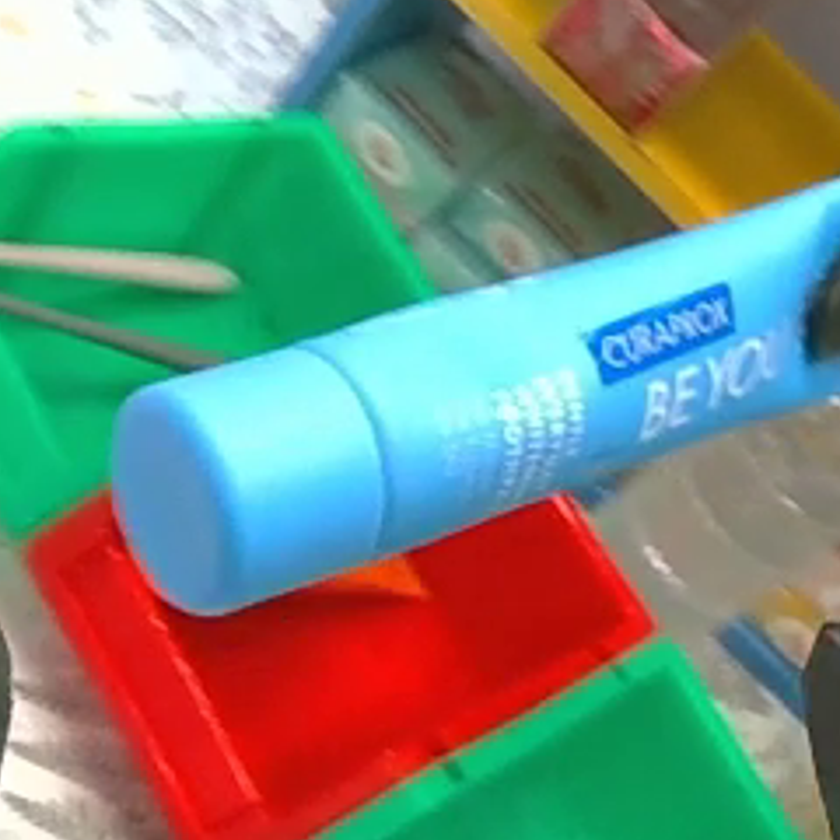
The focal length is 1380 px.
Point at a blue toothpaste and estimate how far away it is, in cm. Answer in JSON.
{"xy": [274, 474], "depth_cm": 15.6}
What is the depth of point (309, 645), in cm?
49.1
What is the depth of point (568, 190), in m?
0.638
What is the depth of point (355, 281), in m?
0.531
